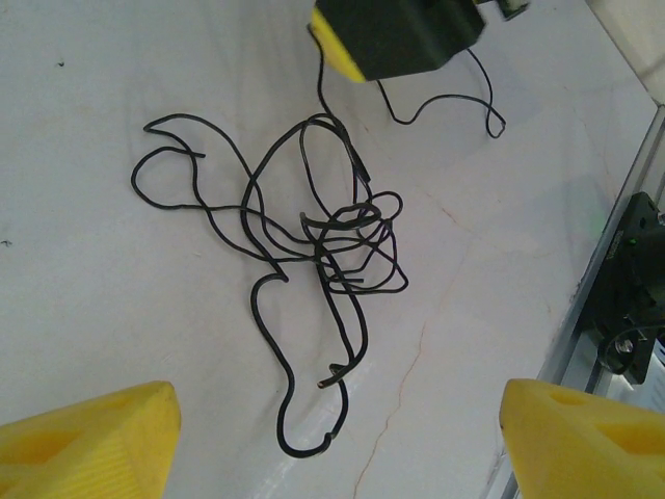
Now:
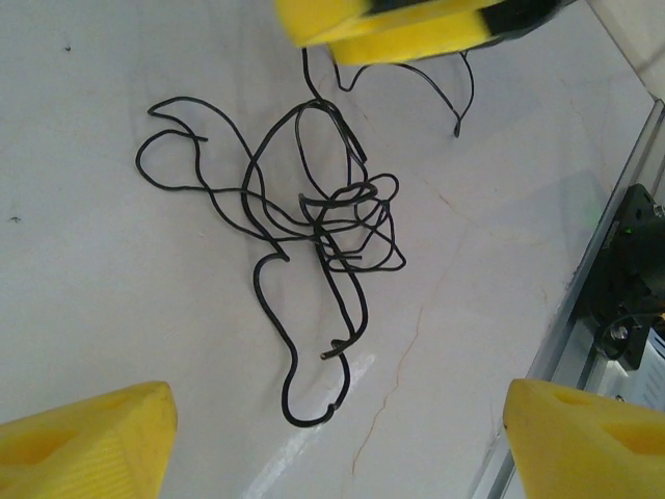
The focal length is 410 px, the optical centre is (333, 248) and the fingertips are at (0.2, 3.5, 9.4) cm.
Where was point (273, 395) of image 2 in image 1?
[269, 421]
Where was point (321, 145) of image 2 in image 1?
[323, 160]
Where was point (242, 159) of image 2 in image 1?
[241, 177]
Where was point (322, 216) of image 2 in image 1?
[323, 235]
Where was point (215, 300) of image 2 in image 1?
[211, 323]
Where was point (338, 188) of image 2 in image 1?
[340, 207]
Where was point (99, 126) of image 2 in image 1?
[93, 143]
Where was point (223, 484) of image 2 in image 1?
out of view
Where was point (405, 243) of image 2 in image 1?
[408, 259]
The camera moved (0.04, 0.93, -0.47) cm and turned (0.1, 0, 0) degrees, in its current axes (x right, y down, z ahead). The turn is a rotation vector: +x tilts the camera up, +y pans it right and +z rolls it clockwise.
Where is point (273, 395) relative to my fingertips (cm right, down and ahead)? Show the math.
Match in image 1: (269, 421)
Lens distortion: small
Corrected for the turn = (269, 421) rotated by (-0.1, 0, 0) degrees = (269, 422)
Shift in y = 422 - 395 = 27 px
Pixels from centre = 422 - 248 = 174 px
Depth = (focal length * move down - pixels from centre * move ahead) / shift = (410 * 0.93 - 174 * (-0.47)) / 27 = (381.3 - (-81.78)) / 27 = 463.08 / 27 = 17.2 cm
Right of the camera = (x - centre x) * depth / focal length = (273 - 333) * 17.2 / 410 = -2.5 cm
Down from the camera = (y - centre y) * depth / focal length = (395 - 248) * 17.2 / 410 = 6.2 cm
From the fingertips = (right, down, depth) - fingertips = (-2.5, 6.2, 17.2) - (0.2, 3.5, 9.4) = (-2.7, 2.7, 7.8) cm
Is that point where the fingertips would close? no
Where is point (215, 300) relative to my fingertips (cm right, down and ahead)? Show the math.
Match in image 1: (211, 323)
Lens distortion: small
Corrected for the turn = (211, 323) rotated by (-0.1, 0, 0) degrees = (211, 324)
Shift in y = 324 - 300 = 24 px
Pixels from centre = 324 - 248 = 76 px
Depth = (focal length * move down - pixels from centre * move ahead) / shift = (410 * 0.93 - 76 * (-0.47)) / 24 = (381.3 - (-35.72)) / 24 = 417.02 / 24 = 17.4 cm
Right of the camera = (x - centre x) * depth / focal length = (215 - 333) * 17.4 / 410 = -5.0 cm
Down from the camera = (y - centre y) * depth / focal length = (300 - 248) * 17.4 / 410 = 2.2 cm
From the fingertips = (right, down, depth) - fingertips = (-5.0, 2.2, 17.4) - (0.2, 3.5, 9.4) = (-5.2, -1.3, 8.0) cm
Is that point where the fingertips would close? no
